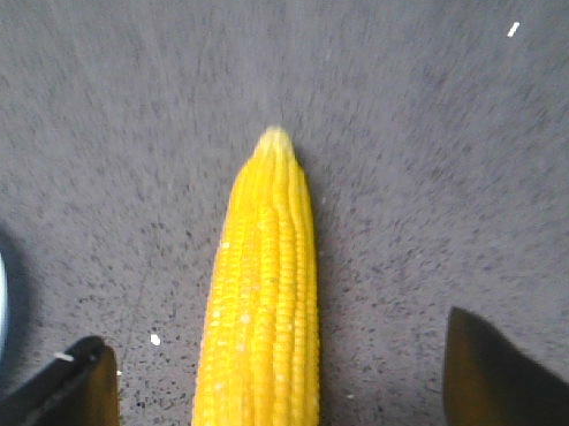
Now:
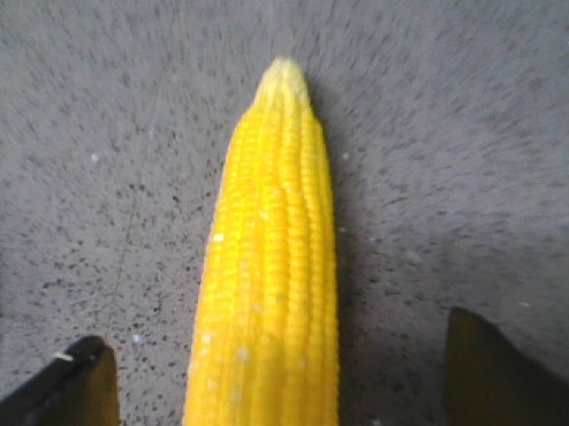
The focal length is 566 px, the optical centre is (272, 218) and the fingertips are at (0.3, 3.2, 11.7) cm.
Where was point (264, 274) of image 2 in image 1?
[261, 265]
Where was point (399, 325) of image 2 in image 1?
[367, 322]
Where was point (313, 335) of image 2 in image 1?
[299, 310]
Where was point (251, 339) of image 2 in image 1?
[251, 308]
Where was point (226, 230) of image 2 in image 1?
[231, 239]
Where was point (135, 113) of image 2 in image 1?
[157, 172]
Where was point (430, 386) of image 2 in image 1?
[392, 367]
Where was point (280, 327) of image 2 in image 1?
[273, 301]
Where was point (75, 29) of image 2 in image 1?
[110, 113]
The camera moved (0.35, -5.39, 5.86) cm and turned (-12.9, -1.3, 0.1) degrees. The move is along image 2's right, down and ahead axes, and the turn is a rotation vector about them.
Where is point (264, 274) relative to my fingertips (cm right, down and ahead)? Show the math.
Match in image 1: (261, 265)
Lens distortion: small
Corrected for the turn = (261, 265) rotated by (12.9, 1.3, -0.1) degrees = (274, 137)
Parallax in y = 137 - 274 = -137 px
Pixels from centre = 137 - 218 = -81 px
Depth = (focal length * move down - pixels from centre * move ahead) / parallax = (566 * (-5.39) - (-81) * 5.86) / (-137) = (-3050.74 - (-474.66)) / (-137) = -2576.08 / (-137) = 18.8 cm
Right of the camera = (x - centre x) * depth / focal length = (264 - 272) * 18.8 / 566 = -0.3 cm
Down from the camera = (y - centre y) * depth / focal length = (274 - 218) * 18.8 / 566 = 1.9 cm
Offset = (right, down, depth) - fingertips = (-0.3, 1.9, 18.8) - (0.3, 3.2, 11.7) = (-0.6, -1.3, 7.1) cm
Would the fingertips close on that exact spot? no
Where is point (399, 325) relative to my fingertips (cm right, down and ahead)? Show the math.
Match in image 1: (367, 322)
Lens distortion: small
Corrected for the turn = (367, 322) rotated by (12.9, 1.3, -0.1) degrees = (379, 193)
Parallax in y = 193 - 325 = -132 px
Pixels from centre = 193 - 218 = -25 px
Depth = (focal length * move down - pixels from centre * move ahead) / parallax = (566 * (-5.39) - (-25) * 5.86) / (-132) = (-3050.74 - (-146.5)) / (-132) = -2904.24 / (-132) = 22.0 cm
Right of the camera = (x - centre x) * depth / focal length = (399 - 272) * 22.0 / 566 = 4.9 cm
Down from the camera = (y - centre y) * depth / focal length = (325 - 218) * 22.0 / 566 = 4.2 cm
Offset = (right, down, depth) - fingertips = (4.9, 4.2, 22.0) - (0.3, 3.2, 11.7) = (4.6, 1.0, 10.3) cm
Would the fingertips close on that exact spot? no
